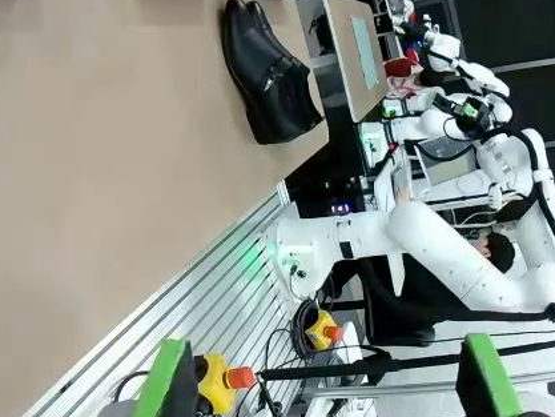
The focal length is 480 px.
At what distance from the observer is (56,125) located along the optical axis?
0.442 m

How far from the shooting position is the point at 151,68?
60.0 cm

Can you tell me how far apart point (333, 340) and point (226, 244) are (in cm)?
45.1

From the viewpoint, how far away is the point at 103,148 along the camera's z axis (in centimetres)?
50.2

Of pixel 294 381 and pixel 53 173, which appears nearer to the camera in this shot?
pixel 53 173

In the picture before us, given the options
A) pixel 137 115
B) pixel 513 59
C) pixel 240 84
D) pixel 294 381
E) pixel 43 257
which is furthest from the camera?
pixel 513 59

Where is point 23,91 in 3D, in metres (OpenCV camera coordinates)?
(-0.242, -0.109, 0.404)

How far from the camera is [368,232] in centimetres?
112.5

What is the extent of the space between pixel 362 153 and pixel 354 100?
249 millimetres

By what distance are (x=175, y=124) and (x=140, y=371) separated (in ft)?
1.191

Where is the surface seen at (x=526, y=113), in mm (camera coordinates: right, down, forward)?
(2198, -856, 3845)

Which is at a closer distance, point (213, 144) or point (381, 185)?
point (213, 144)

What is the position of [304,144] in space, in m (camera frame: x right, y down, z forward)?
(0.059, -0.145, 1.088)

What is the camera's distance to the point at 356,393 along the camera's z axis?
45.97 inches

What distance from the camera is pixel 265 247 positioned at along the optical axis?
1.125 metres

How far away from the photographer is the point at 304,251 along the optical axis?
1144 millimetres

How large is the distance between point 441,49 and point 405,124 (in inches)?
15.09

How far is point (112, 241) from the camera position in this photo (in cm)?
49.7

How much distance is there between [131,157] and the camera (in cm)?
54.4

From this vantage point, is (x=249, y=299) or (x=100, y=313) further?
(x=249, y=299)

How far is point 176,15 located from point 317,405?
96.9 centimetres

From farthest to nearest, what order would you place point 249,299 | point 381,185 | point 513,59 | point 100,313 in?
point 513,59 > point 381,185 > point 249,299 > point 100,313

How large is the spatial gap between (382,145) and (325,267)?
4.079 feet
